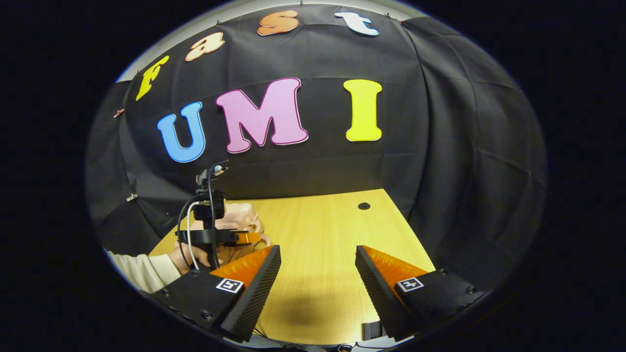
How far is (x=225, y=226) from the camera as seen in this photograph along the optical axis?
411 mm

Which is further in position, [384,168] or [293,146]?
[384,168]

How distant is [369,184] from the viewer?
76.6 centimetres

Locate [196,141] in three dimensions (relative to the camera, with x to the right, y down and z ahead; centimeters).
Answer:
(-53.2, -20.4, 54.5)

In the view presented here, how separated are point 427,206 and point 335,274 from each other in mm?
685

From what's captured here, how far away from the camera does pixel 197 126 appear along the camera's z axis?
1.678ft

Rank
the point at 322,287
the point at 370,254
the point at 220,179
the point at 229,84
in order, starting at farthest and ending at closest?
the point at 220,179
the point at 229,84
the point at 322,287
the point at 370,254

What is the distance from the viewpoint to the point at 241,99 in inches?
19.20

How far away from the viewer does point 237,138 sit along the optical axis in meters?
0.57

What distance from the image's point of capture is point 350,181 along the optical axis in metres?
0.75

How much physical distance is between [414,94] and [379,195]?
24.14 inches

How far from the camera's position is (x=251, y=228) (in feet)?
1.57

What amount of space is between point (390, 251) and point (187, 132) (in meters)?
0.97

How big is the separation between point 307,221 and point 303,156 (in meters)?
0.31

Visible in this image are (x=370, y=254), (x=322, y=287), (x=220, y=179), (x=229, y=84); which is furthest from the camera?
(x=220, y=179)

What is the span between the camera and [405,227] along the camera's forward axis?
1.604ft

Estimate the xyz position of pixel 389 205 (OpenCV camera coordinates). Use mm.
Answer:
(346, 128, 647)

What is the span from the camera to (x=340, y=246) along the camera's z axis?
0.47m

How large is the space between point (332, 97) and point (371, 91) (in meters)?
0.18

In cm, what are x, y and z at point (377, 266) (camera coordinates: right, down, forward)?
(5.0, 7.6, 9.7)

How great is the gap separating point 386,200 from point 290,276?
559 mm

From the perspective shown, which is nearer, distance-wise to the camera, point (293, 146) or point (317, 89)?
point (317, 89)
